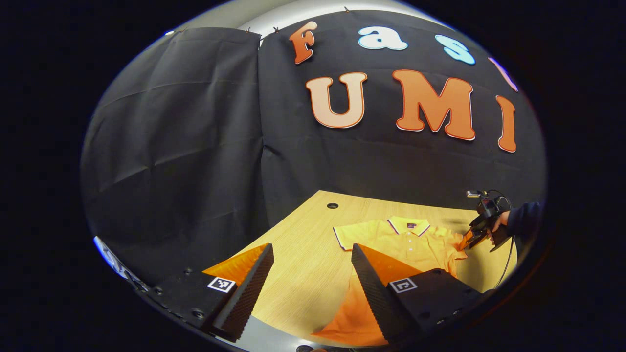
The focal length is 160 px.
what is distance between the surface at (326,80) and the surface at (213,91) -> 0.583 m
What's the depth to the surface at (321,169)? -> 0.861 m
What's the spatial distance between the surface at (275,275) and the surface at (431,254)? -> 0.493 m
